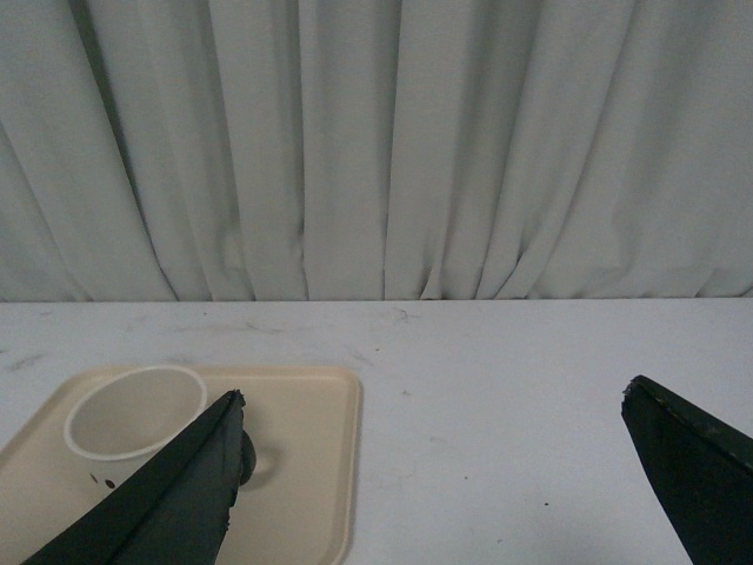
fingertip distance (the plate at (x=312, y=472)): 0.322 m
the mug at (x=124, y=417) forward offset from fingertips along the gripper's axis: 0.200 m
Cam-frame gripper up/down to face the mug at (x=124, y=417): down
